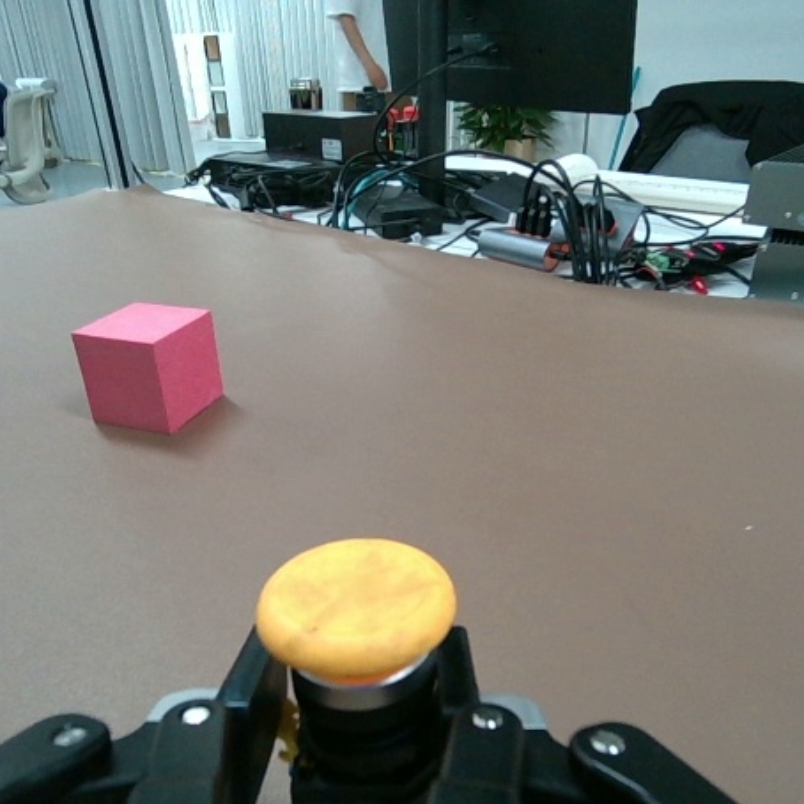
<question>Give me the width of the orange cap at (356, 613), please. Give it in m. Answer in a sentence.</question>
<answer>From the image, the width of the orange cap at (356, 613) is estimated at 0.038 m.</answer>
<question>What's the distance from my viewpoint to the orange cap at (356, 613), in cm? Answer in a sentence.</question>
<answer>The range from the camera to the orange cap at (356, 613) is 12.6 cm.</answer>
